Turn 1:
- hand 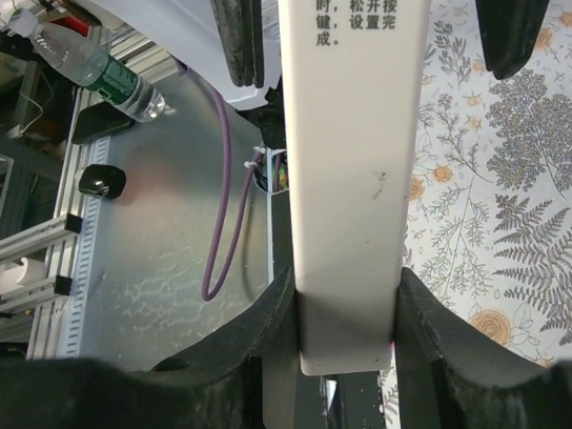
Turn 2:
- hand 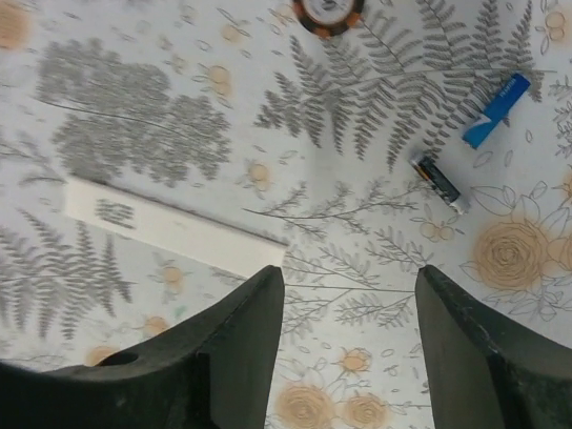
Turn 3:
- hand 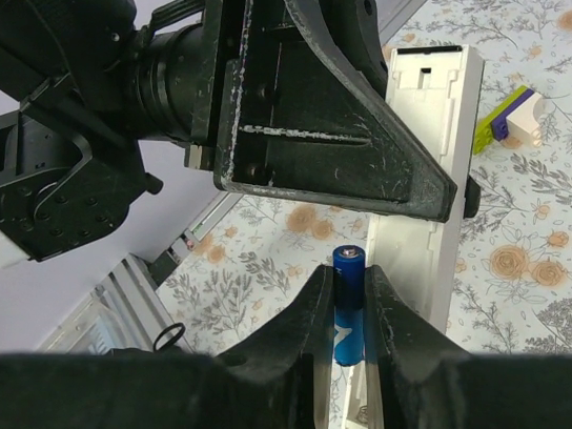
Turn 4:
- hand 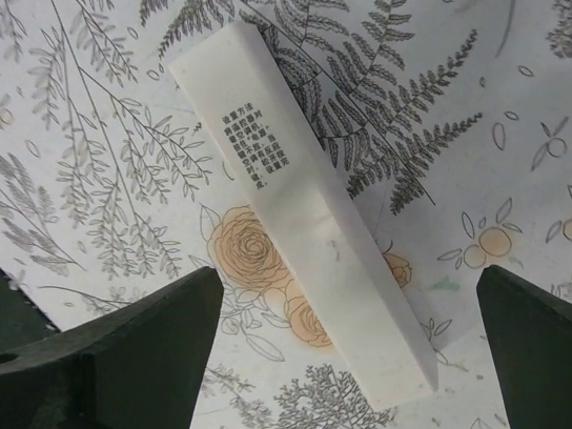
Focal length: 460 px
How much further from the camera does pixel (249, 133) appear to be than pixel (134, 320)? Estimated 55mm.
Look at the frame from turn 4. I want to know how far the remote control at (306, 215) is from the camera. Depth: 162mm.
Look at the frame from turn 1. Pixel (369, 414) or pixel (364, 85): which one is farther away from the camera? Farther: pixel (369, 414)
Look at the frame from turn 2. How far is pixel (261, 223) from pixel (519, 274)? About 156mm, straight-line.
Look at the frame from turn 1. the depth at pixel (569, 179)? Roughly 405mm.
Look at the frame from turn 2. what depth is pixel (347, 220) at The depth is 267mm.
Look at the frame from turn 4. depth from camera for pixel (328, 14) The depth is 161mm.
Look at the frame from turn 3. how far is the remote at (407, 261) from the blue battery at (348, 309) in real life 27mm
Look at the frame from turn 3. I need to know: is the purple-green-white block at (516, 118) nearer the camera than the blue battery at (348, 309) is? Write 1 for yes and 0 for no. 0
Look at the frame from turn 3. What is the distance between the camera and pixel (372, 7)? Its depth is about 211mm.
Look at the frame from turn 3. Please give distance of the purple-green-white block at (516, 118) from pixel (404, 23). The distance is about 322mm.
